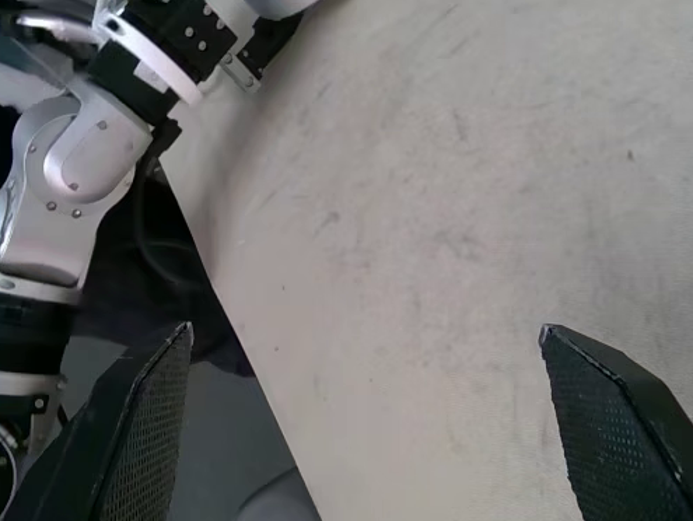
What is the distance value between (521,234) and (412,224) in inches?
1.90

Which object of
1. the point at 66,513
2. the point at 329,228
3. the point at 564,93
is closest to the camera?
the point at 66,513

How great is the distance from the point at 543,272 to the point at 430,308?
4.6 centimetres

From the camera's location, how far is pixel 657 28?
17.8 cm

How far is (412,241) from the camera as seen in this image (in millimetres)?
230

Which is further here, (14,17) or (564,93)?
(14,17)

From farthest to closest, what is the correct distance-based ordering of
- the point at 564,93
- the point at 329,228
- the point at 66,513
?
1. the point at 329,228
2. the point at 564,93
3. the point at 66,513

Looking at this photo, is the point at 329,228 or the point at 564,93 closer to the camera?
the point at 564,93

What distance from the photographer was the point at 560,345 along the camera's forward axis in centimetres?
9.9

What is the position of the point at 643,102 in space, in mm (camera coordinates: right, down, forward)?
(92, -49, 176)

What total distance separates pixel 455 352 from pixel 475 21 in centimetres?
13.5

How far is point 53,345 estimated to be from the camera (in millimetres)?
295

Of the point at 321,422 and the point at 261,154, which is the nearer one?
the point at 321,422

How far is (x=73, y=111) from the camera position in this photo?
0.273m

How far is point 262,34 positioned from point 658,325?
26.1cm

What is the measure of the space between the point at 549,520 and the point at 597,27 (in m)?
0.161

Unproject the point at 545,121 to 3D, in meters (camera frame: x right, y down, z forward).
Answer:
(0.070, -0.049, 0.200)

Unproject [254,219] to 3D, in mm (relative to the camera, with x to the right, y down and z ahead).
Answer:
(-51, -23, 304)

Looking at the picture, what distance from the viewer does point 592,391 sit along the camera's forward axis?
88mm

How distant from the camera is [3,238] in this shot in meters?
0.271

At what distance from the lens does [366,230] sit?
247 millimetres

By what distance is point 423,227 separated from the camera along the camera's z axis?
0.228 m

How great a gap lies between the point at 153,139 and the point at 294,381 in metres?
0.154
